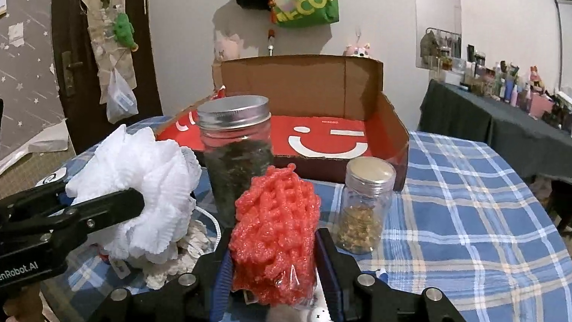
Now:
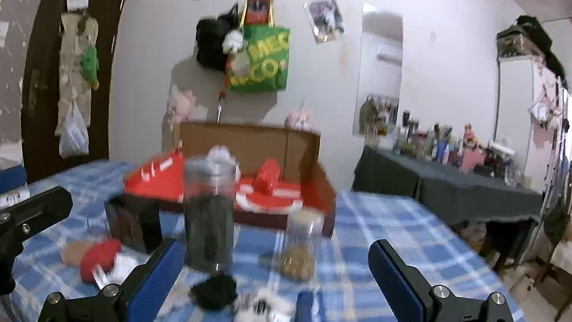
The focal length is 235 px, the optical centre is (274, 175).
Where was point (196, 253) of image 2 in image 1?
[227, 218]
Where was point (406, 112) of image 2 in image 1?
[471, 45]
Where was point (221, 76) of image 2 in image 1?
[266, 14]
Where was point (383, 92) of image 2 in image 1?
[442, 26]
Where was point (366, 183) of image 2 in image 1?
[433, 124]
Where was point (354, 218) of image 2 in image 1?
[428, 163]
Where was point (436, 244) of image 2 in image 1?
[518, 208]
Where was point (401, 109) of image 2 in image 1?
[464, 42]
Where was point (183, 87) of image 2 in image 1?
[227, 32]
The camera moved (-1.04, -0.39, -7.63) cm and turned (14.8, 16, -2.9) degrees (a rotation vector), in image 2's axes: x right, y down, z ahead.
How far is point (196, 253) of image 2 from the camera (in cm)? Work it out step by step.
Same point in image 1: (227, 218)
Lens distortion: too large to triangulate
Depth by eye ≈ 24.3 cm
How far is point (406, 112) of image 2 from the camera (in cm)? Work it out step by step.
Same point in image 1: (471, 45)
Lens distortion: too large to triangulate
Depth by eye ≈ 132.5 cm
